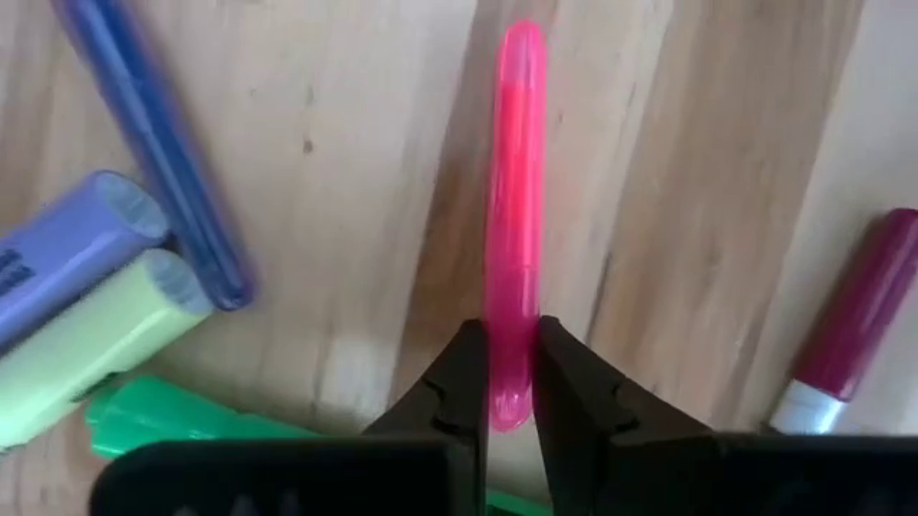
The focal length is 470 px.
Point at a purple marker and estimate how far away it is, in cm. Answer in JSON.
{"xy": [65, 250], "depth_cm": 9.3}
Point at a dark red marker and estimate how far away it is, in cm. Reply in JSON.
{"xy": [854, 323], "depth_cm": 10.8}
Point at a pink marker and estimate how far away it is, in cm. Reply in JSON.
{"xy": [517, 215], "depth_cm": 9.8}
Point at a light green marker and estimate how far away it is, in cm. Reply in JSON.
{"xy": [85, 337], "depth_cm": 9.6}
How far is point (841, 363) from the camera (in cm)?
10.8
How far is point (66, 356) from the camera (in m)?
0.10
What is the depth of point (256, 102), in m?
0.10
